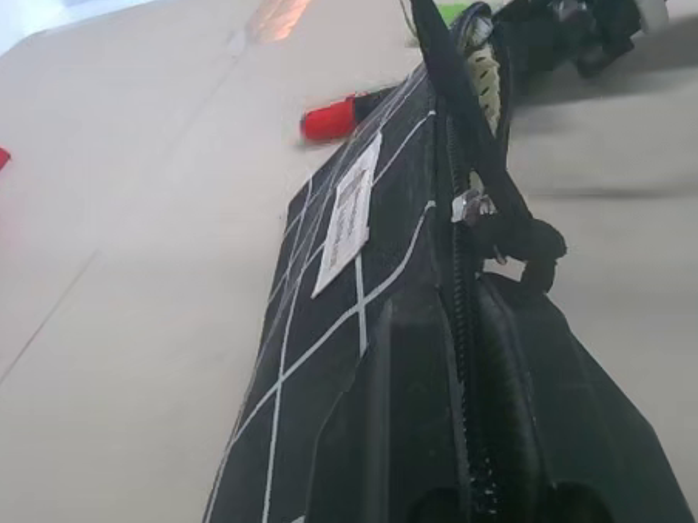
distance camera the white label near <348, 212>
No need to be exact. Tell me briefly.
Somewhere near 0.16 metres.
Which is the closer of the two, the spot at pixel <482, 196> or the spot at pixel <334, 207>? Tell me briefly.
The spot at pixel <482, 196> is closer.
Identify whichever of the spot at pixel <655, 468> and the spot at pixel <491, 205> lies farther from the camera. Tell me briefly.
Looks like the spot at pixel <491, 205>.
Depth check: which is nearer the camera, the spot at pixel <266, 148> or the spot at pixel <593, 384>? Tell me briefly.
The spot at pixel <593, 384>.
Guess how far the spot at pixel <505, 458> is from the lens. No need to be exact. Tell me briefly.
It's roughly 0.06 metres from the lens.
The white label near <348, 212> from the spot at pixel <334, 207>, distance? No need to be exact. Tell me briefly.
About 0.01 metres, straight-line.
